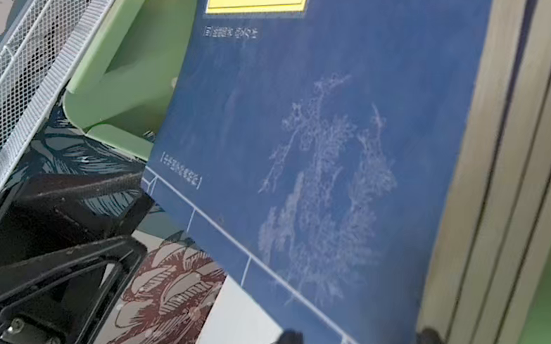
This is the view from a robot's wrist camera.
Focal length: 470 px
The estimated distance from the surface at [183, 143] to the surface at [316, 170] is 4.0 in.
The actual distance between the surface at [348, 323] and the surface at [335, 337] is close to 0.2 in.
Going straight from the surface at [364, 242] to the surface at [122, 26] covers 6.8 in.
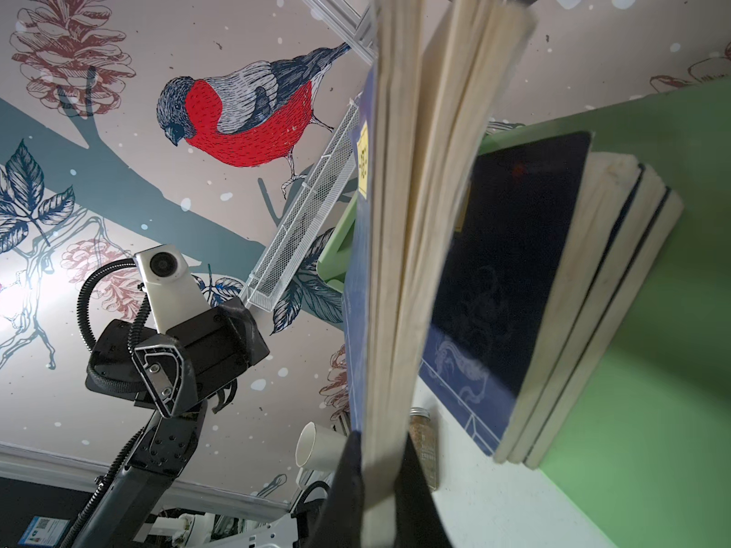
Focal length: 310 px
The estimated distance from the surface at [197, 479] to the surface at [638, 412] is 36.3 in.
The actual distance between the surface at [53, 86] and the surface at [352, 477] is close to 30.5 in.
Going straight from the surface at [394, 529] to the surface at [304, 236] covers 24.0 in.
